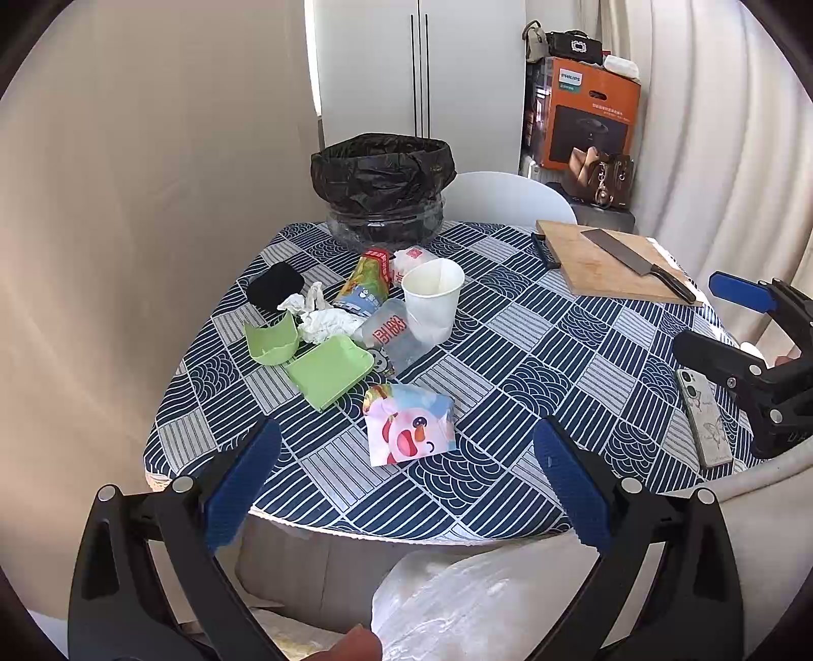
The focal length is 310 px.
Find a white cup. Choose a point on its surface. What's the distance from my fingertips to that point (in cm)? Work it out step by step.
Where the fingertips would meet: at (405, 412), depth: about 13.1 cm
White cup: at (441, 295), depth: about 33.7 cm
Ahead = object depth - fingertip depth = 33.7 - 13.1 = 20.6 cm
Right of the fingertips: about 3.9 cm
Down from the fingertips: about -7.3 cm
Straight-line distance = sqrt(ahead^2 + right^2 + down^2) = sqrt(20.6^2 + 3.9^2 + (-7.3)^2) = 22.2 cm
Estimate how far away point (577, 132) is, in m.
0.976
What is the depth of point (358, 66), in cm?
106.1
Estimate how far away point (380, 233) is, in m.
0.506
